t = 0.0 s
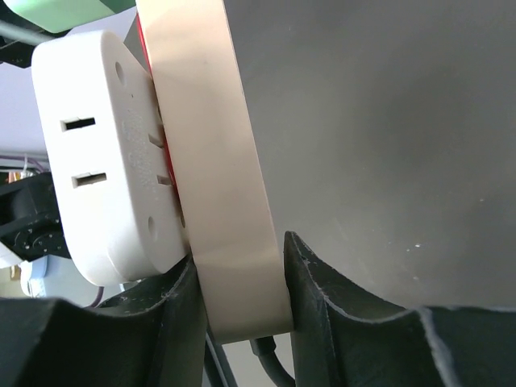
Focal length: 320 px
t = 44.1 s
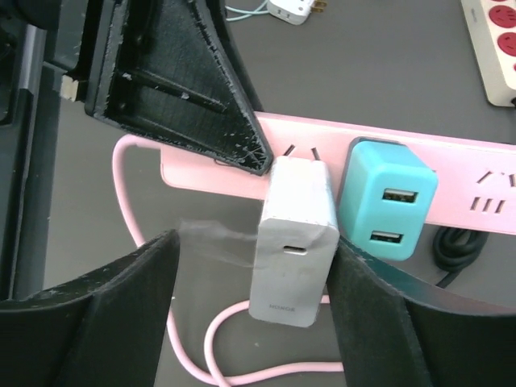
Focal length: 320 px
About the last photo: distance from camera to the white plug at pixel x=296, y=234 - 11.2 cm.
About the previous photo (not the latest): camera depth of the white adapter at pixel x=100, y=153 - 8.2 cm.
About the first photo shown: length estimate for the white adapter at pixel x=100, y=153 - 6.8 cm.
